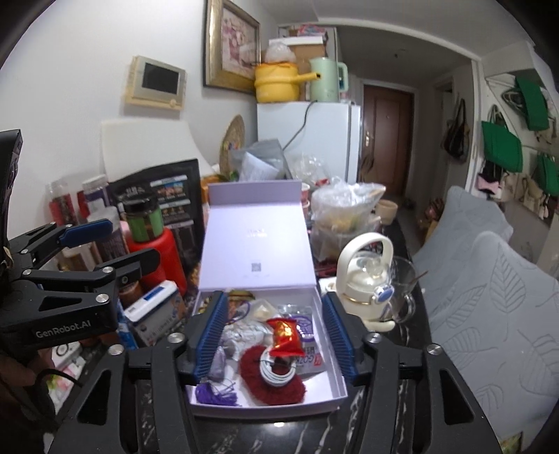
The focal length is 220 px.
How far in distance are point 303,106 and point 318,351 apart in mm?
981

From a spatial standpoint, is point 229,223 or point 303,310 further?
point 229,223

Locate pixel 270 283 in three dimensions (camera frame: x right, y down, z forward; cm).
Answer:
(-0.8, 8.2, 39.2)

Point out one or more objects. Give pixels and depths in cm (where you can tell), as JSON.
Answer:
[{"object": "green label", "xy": [143, 220], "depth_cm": 32.7}, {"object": "coiled white cable", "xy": [278, 374]}, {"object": "red snack packet", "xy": [287, 337], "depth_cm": 27.3}, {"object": "glass mug", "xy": [405, 290]}, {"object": "red container", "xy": [168, 255], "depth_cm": 37.9}, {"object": "open lilac box", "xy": [335, 391], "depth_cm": 23.9}]

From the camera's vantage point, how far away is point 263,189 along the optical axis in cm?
49.6

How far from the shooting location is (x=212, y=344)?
0.094 m

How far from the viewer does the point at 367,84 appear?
2.680 meters

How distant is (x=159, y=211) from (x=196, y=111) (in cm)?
52.9

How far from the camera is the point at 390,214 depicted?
0.715m

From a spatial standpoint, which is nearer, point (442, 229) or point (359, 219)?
point (359, 219)

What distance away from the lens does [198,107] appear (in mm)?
665

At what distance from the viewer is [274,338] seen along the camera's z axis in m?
0.279

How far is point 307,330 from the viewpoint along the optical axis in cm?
30.9

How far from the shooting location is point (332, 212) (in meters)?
0.473

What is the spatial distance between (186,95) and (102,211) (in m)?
0.556

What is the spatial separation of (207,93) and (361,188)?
69.5 cm

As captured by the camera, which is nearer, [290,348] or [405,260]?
[290,348]

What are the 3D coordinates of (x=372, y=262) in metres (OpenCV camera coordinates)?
(0.136, 0.034, 0.279)
